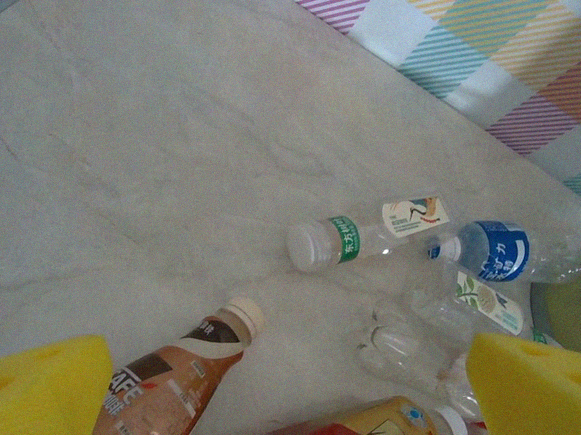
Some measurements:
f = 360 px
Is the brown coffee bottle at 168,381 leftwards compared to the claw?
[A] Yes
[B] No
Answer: A
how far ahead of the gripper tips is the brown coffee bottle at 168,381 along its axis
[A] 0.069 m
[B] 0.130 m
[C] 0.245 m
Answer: A
